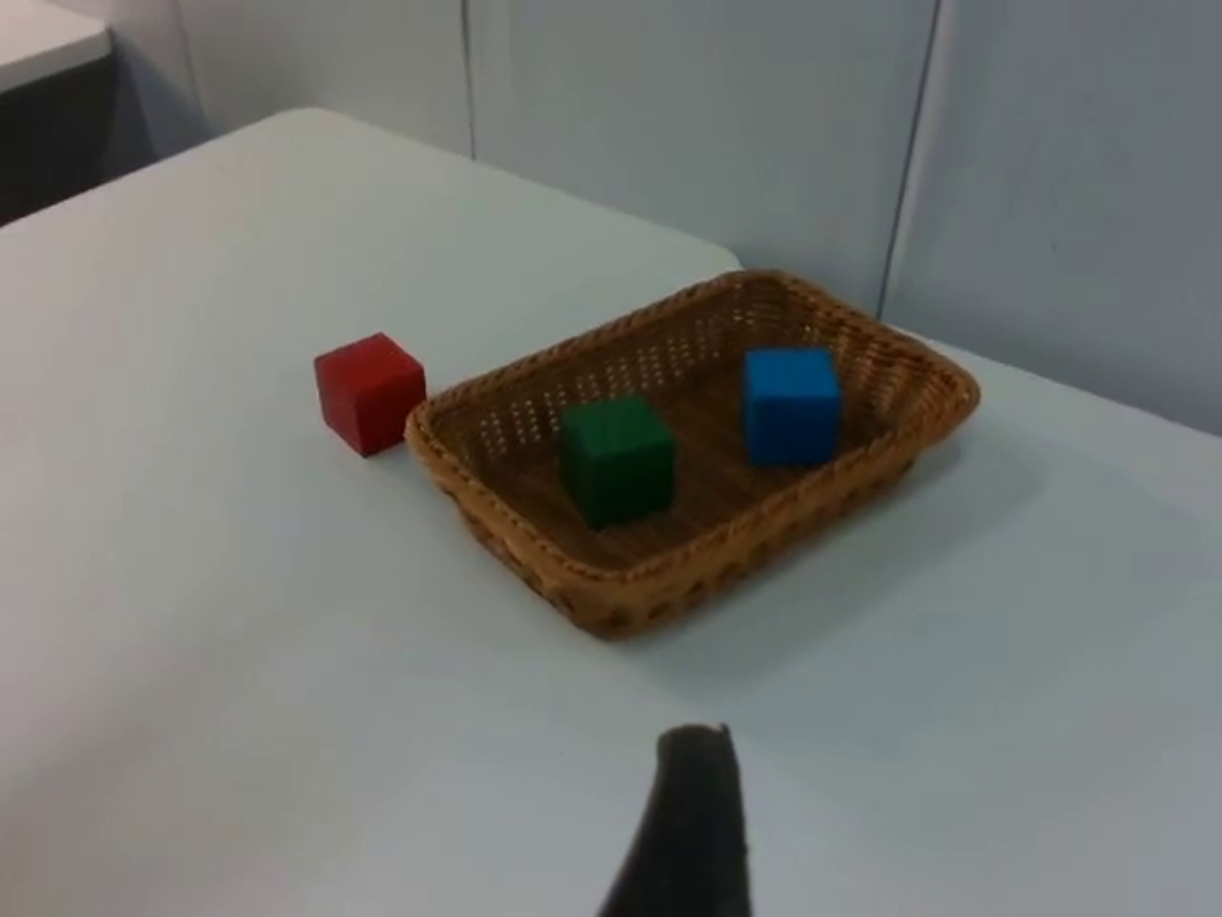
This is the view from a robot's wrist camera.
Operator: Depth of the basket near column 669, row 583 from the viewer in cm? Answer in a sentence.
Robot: The z-distance from the camera to the basket near column 669, row 583 is 54 cm.
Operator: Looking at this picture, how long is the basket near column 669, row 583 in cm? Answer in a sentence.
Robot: Judging from the image, the basket near column 669, row 583 is about 28 cm long.
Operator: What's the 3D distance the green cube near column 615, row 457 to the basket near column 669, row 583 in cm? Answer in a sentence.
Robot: The green cube near column 615, row 457 and the basket near column 669, row 583 sit about 10 cm from each other.
